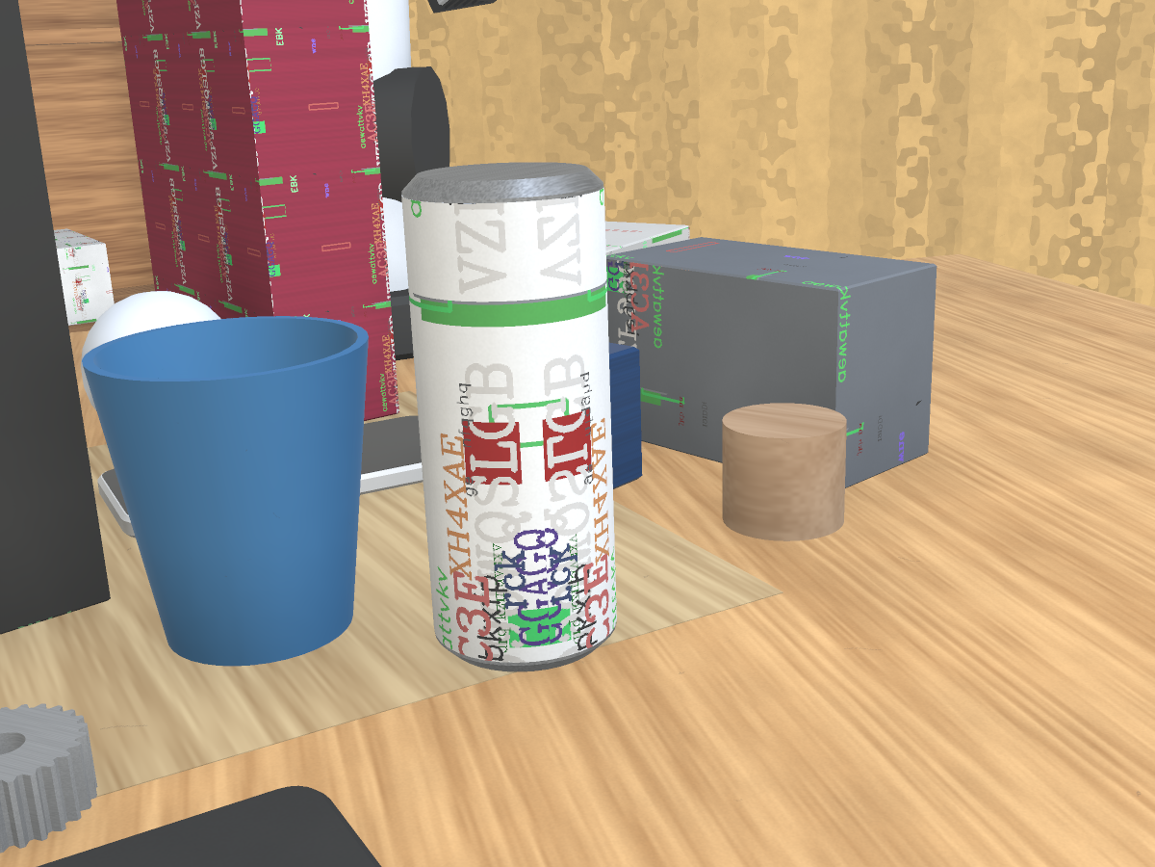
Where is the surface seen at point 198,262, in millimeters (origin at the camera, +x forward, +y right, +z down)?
(624, -182, -82)

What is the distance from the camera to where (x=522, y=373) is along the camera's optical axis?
33.0 centimetres

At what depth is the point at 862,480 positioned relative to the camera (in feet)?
1.631

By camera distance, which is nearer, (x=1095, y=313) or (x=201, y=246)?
(x=201, y=246)

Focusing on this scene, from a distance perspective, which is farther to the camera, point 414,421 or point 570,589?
point 414,421

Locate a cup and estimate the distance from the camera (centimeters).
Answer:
(241, 477), 34.5 centimeters

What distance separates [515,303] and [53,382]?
6.16 inches

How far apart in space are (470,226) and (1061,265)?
3151 millimetres

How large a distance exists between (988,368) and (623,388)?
0.814ft

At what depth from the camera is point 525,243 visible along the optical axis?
0.321 m

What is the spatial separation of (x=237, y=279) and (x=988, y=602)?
36.0cm

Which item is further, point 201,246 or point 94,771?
point 201,246

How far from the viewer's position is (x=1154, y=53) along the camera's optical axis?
3.017 meters

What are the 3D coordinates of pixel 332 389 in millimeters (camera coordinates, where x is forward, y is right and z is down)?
(352, -66, -12)

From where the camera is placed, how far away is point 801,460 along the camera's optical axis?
17.13 inches

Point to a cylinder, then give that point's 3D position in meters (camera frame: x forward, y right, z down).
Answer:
(783, 471), at (0.436, 0.069, 0.013)

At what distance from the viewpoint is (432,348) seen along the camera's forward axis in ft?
1.104

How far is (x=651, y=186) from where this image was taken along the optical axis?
3.382 meters

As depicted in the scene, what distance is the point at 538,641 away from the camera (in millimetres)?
352
